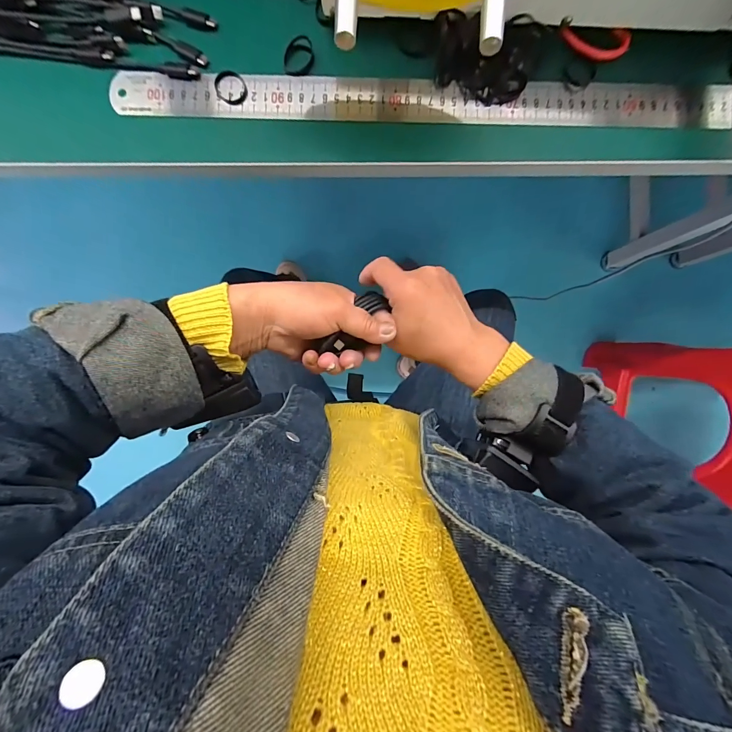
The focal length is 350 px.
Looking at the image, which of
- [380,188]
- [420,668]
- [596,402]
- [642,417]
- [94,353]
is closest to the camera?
[420,668]

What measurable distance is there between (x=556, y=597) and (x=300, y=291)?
22.1 cm

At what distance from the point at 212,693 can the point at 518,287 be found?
122.5 cm

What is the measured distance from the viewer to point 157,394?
0.729ft

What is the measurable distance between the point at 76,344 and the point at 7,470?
69 millimetres

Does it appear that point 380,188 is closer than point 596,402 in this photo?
No

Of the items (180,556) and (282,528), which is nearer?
(180,556)

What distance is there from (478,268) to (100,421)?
1.094 metres

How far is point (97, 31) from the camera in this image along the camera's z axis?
0.951 ft

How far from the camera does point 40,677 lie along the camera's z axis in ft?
0.250

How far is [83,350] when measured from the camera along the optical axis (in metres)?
0.197

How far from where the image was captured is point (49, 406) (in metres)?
0.192

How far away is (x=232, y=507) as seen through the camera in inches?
4.58

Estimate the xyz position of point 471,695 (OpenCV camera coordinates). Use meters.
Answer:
(0.035, 0.109, 0.116)

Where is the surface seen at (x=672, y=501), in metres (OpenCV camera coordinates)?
(0.202, 0.090, 0.231)

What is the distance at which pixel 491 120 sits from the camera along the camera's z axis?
0.300 m

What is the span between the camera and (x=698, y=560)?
19.6 cm

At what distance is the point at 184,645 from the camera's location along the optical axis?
0.086 metres

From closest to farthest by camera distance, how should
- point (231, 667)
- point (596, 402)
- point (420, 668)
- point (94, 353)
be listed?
point (231, 667) → point (420, 668) → point (94, 353) → point (596, 402)

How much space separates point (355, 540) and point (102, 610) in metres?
0.092

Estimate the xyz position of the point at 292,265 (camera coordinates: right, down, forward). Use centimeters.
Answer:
(-21.6, -29.8, 103.5)

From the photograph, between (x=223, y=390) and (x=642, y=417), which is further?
(x=642, y=417)

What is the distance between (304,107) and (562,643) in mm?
377
